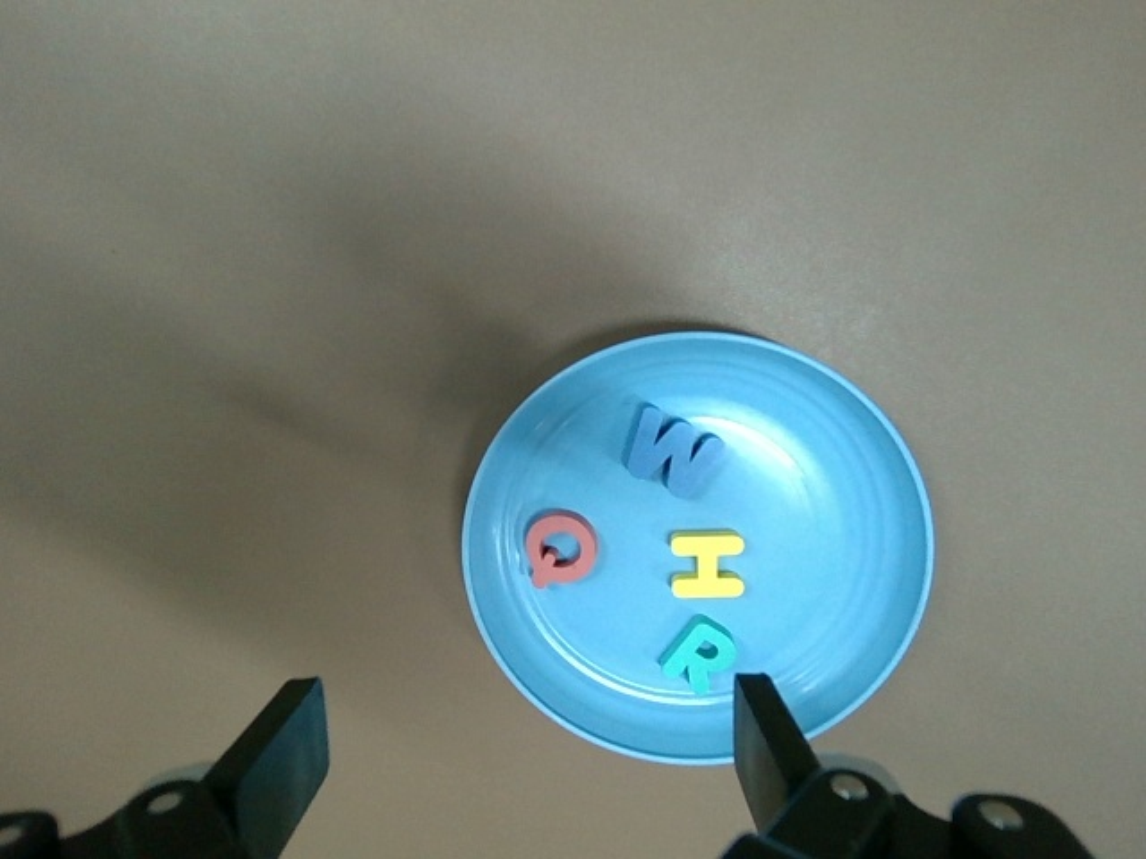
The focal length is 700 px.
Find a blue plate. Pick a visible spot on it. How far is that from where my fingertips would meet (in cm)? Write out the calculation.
Where the fingertips would meet: pixel (531, 684), depth ≈ 16.4 cm
Blue plate: pixel (611, 618), depth ≈ 32.4 cm
Ahead = object depth − fingertip depth = 32.4 − 16.4 = 16.0 cm
Right of the fingertips ≈ 2.7 cm
Down from the fingertips ≈ 2.7 cm
Total distance = √(ahead² + right² + down²) = √(16.0² + 2.7² + 2.7²) = 16.4 cm
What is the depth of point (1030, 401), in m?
0.29
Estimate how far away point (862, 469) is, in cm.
29.4
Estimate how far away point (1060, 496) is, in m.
0.30
